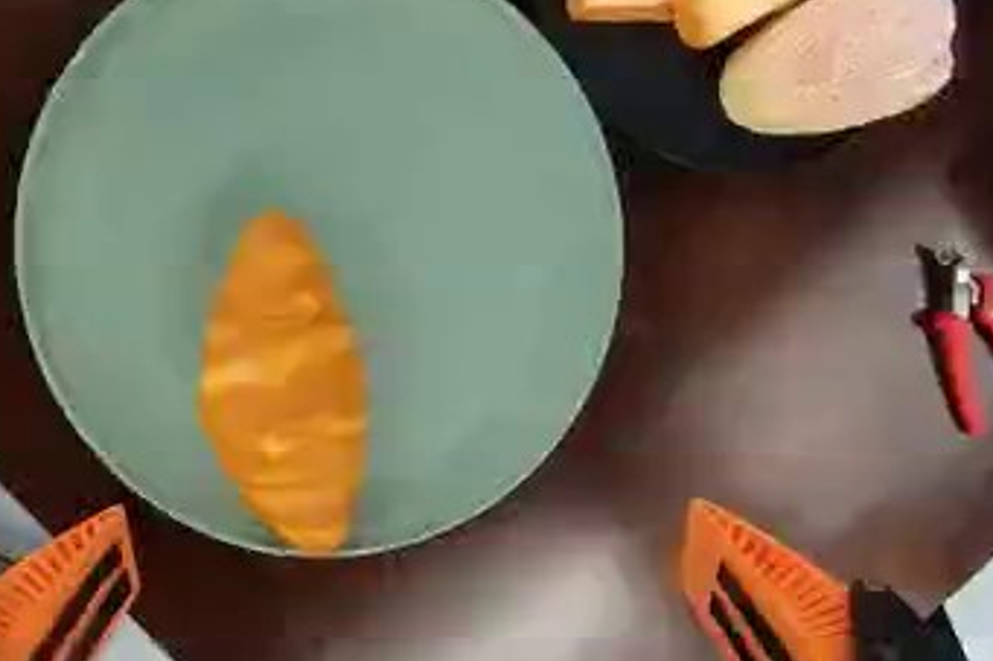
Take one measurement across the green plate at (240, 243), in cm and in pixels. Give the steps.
Actual size ≈ 25.9 cm
Edges: (16, 243), (621, 243)
Size in pixels = 621 − 16 = 605 px
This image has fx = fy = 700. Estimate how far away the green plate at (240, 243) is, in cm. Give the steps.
Depth = focal length × actual size ÷ size in pixels = 700 × 25.9 ÷ 605 = 30.0 cm
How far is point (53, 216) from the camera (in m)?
0.269
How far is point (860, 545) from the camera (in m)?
0.434
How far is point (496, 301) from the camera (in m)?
0.335
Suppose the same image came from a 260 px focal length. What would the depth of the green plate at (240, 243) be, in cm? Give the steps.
Depth = focal length × actual size ÷ size in pixels = 260 × 25.9 ÷ 605 = 11.1 cm
